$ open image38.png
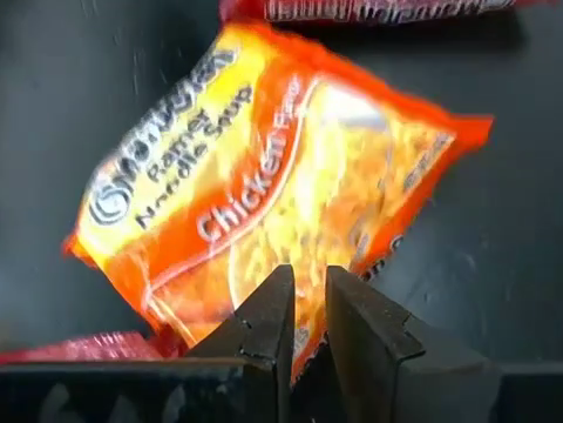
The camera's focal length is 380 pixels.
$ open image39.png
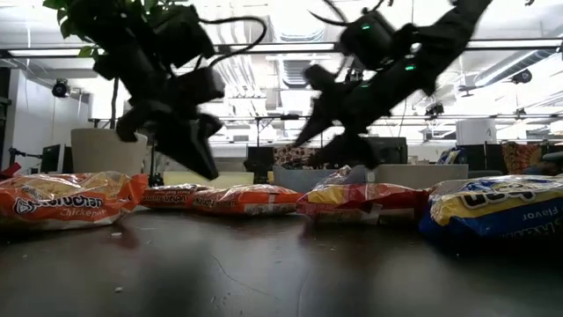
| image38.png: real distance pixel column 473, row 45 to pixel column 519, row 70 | 2.3 cm |
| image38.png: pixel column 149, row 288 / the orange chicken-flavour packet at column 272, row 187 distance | 5.6 cm |
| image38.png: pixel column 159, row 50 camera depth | 19.9 cm |
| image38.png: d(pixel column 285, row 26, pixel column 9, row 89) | 15.4 cm |
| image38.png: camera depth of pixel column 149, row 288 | 13.1 cm |
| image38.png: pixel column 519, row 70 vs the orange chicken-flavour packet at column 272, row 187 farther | pixel column 519, row 70 |
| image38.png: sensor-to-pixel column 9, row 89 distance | 20.5 cm |
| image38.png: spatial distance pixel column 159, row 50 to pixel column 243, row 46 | 7.1 cm |
